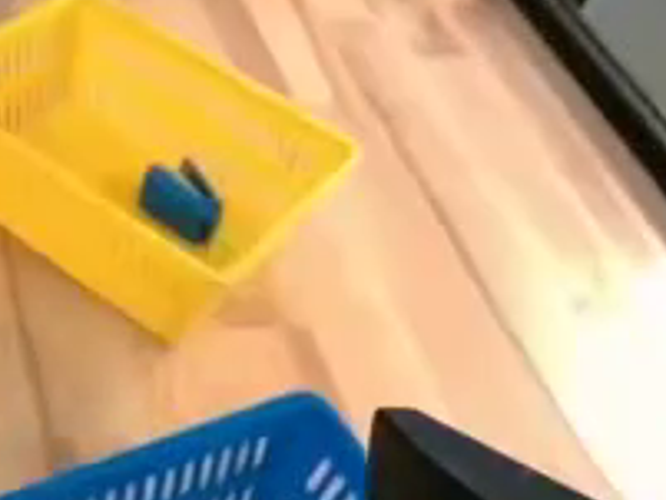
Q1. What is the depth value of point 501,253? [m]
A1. 0.526

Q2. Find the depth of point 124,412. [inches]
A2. 15.3

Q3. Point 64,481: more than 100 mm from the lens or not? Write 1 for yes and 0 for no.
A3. 1

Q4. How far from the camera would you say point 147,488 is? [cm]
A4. 31.7

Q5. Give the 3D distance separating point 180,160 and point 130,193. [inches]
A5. 1.1

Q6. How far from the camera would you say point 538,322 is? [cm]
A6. 49.9

